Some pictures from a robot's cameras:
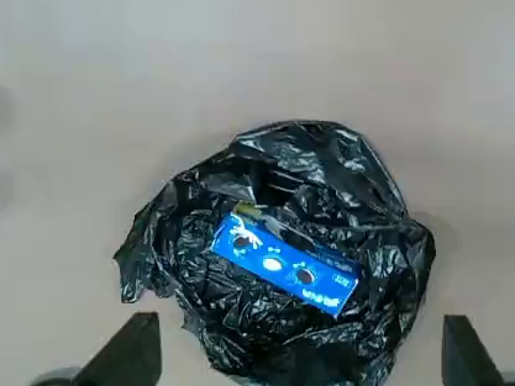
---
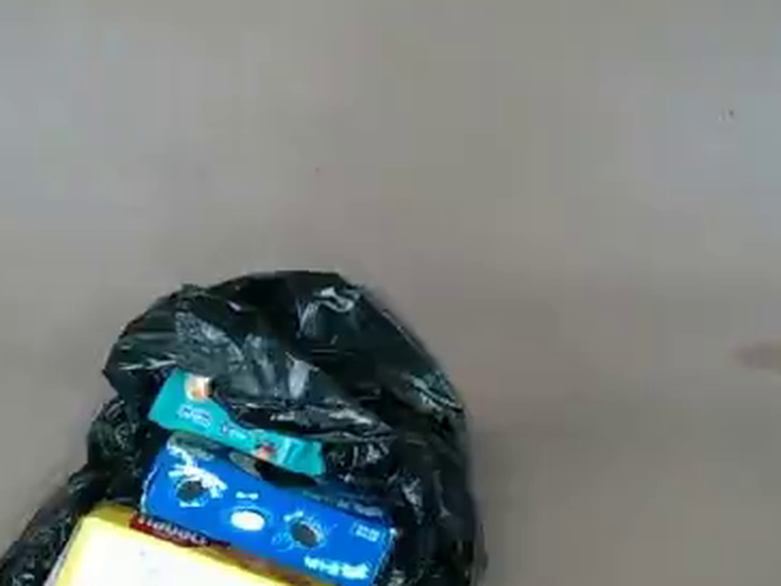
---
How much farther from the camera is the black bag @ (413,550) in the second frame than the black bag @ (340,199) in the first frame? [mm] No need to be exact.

114 mm.

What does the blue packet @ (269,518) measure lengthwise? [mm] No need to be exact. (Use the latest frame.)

177 mm.

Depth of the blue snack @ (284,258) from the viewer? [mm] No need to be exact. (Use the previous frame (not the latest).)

571 mm.

